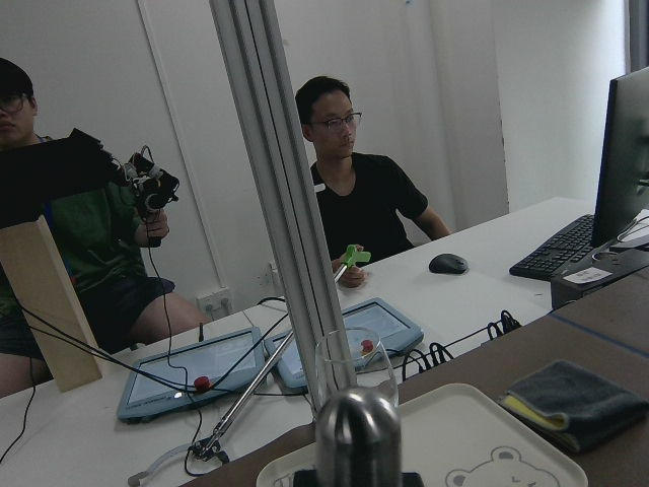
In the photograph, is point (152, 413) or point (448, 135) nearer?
point (152, 413)

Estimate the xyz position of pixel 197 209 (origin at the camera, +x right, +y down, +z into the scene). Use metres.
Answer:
(-0.666, -0.192, 2.460)

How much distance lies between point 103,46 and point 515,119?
6.440 ft

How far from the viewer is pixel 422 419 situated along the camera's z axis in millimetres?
610

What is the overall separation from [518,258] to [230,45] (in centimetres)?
102.7

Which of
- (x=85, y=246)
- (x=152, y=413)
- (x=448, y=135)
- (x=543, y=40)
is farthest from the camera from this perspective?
(x=448, y=135)

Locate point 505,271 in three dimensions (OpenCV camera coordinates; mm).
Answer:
(463, 64, 1211)

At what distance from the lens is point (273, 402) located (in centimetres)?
88.5

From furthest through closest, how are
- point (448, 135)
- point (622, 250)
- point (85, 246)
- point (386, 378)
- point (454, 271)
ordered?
1. point (448, 135)
2. point (85, 246)
3. point (454, 271)
4. point (622, 250)
5. point (386, 378)

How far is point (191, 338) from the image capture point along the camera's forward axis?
1.174 m

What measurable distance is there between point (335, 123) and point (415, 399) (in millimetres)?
1090

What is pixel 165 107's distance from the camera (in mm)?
2309

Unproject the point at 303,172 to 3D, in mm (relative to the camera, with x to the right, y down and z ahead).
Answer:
(-24, -82, 530)

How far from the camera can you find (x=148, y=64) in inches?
88.31

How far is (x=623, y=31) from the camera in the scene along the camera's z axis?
2.499 m

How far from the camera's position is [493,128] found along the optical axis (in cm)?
228.9

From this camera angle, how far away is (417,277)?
4.223ft

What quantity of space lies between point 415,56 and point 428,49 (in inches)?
3.97

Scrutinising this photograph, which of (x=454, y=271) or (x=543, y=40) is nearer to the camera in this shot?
(x=454, y=271)

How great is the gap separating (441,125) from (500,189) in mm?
485

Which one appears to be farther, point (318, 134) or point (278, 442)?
point (318, 134)

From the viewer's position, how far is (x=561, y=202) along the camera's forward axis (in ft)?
5.349

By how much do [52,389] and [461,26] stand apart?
222.2 cm
